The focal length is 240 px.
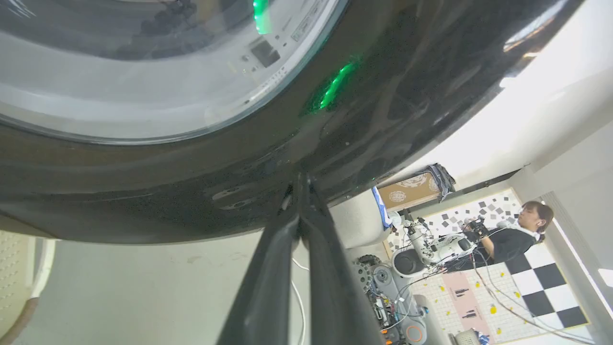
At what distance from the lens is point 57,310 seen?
0.366m

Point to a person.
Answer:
[517, 234]
